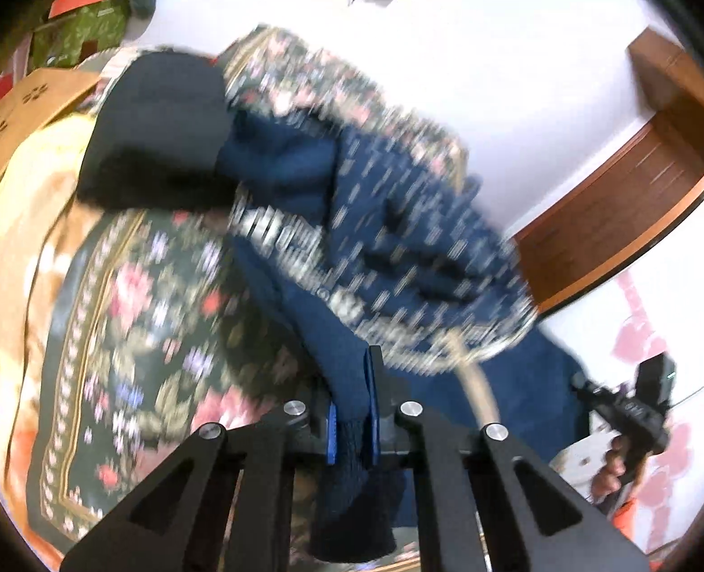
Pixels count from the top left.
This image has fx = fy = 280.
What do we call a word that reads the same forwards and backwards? It is called a palindrome.
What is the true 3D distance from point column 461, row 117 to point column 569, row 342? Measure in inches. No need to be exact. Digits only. 54
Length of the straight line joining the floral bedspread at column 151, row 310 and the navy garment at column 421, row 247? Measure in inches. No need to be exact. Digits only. 10
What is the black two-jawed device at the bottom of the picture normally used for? Gripping and picking things up
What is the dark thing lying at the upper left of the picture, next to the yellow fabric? It is a piece of black, folded-looking fabric.
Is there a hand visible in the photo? Yes, at the right.
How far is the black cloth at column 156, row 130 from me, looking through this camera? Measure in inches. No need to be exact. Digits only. 8
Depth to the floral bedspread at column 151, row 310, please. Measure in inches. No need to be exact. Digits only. 8
